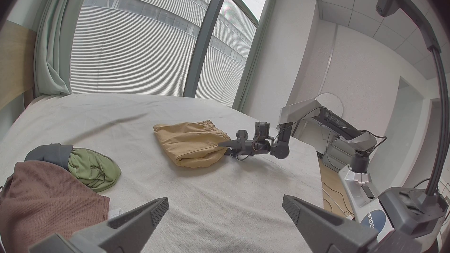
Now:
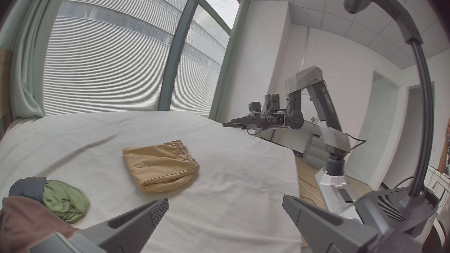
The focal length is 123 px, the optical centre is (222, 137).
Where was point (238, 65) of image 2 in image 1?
[264, 59]
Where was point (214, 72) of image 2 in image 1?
[237, 64]
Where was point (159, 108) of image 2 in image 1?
[184, 96]
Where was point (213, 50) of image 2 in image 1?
[237, 42]
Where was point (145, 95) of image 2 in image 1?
[169, 84]
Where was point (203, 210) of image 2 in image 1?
[235, 188]
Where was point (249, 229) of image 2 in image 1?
[279, 211]
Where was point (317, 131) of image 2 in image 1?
[339, 133]
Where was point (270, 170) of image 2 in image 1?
[295, 162]
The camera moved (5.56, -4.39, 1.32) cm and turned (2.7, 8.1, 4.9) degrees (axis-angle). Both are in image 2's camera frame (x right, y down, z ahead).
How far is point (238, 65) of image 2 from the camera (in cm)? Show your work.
Same point in image 1: (264, 59)
Lens distortion: too large to triangulate
Estimated depth ≈ 201.5 cm
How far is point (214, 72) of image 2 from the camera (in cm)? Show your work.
Same point in image 1: (237, 64)
Lens distortion: too large to triangulate
Estimated depth ≈ 199.7 cm
